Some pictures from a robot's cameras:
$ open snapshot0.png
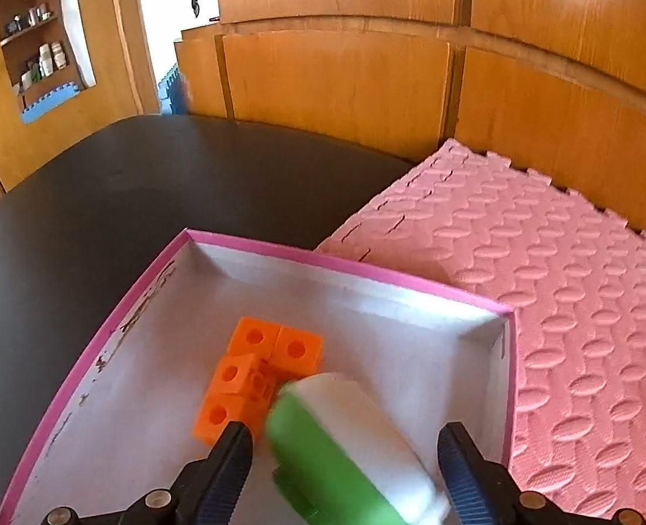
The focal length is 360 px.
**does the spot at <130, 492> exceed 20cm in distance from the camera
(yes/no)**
No.

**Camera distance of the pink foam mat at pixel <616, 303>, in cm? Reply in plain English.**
Roughly 19.8cm from the viewpoint.

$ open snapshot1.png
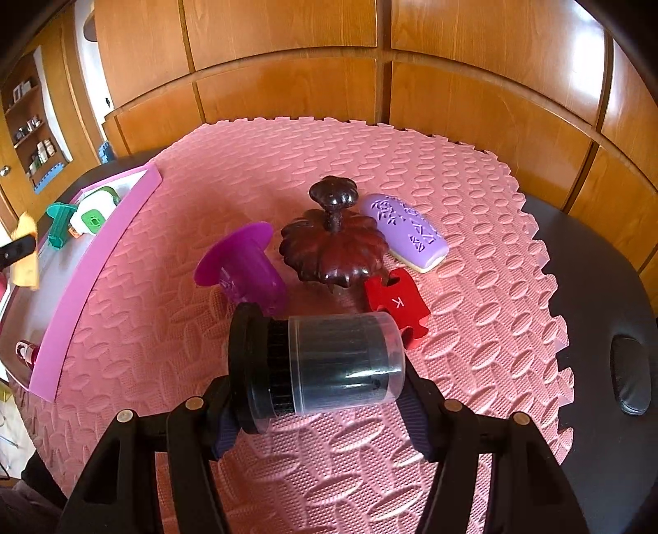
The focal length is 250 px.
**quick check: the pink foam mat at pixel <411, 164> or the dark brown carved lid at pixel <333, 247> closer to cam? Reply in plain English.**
The dark brown carved lid is nearer.

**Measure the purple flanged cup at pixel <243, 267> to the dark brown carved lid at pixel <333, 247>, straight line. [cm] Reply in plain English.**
Somewhere around 5.1cm.

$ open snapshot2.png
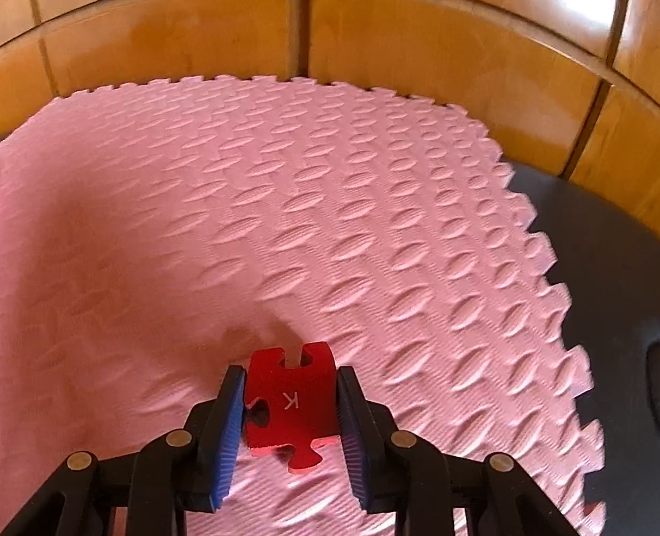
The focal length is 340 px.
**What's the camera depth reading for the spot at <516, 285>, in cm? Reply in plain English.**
18.0cm from the camera.

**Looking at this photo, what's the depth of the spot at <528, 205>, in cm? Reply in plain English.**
I'd say 23.8cm.

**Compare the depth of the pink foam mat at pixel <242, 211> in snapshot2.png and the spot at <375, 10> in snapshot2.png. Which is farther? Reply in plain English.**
the spot at <375, 10> in snapshot2.png

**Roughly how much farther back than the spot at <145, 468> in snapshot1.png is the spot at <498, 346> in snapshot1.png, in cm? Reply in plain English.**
Around 8.6cm, I think.

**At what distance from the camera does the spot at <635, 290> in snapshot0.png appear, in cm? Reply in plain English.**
Its depth is about 20.6cm.

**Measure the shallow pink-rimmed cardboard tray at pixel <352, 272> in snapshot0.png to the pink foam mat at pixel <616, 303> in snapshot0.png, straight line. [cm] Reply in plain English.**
About 19.7cm, straight-line.

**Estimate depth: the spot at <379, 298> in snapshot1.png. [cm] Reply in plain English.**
Somewhere near 14.0cm.

